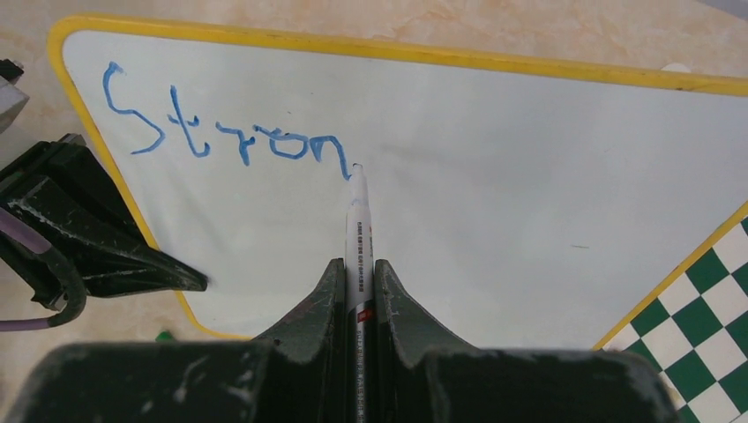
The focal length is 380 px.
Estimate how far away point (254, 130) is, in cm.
19.1
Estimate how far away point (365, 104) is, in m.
0.18
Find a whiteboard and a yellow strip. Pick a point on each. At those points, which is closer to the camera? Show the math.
Whiteboard: at (554, 182), depth ≈ 19.9 cm
Yellow strip: at (157, 28), depth ≈ 15.8 cm
Comparison: 15.8 < 19.9
Closer to the camera: yellow strip
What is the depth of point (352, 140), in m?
0.19
